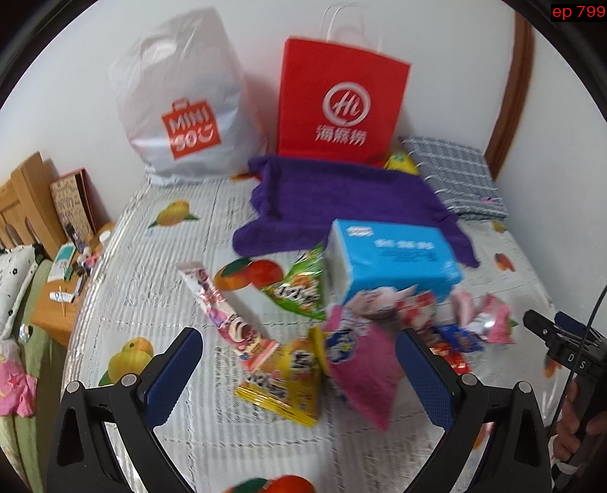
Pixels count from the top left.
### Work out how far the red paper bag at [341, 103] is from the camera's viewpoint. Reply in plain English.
33.3 cm, roughly.

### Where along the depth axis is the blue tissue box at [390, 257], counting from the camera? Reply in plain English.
22.6 cm.

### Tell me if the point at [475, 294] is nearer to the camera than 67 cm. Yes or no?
yes

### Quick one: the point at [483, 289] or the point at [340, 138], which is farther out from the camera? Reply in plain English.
the point at [340, 138]

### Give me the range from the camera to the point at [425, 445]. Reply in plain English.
15.0 cm from the camera.

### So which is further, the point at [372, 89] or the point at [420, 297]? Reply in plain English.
My answer is the point at [372, 89].

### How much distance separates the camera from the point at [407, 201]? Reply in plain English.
Somewhere near 41.0 cm.

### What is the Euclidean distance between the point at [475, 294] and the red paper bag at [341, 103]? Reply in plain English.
roughly 38.7 cm

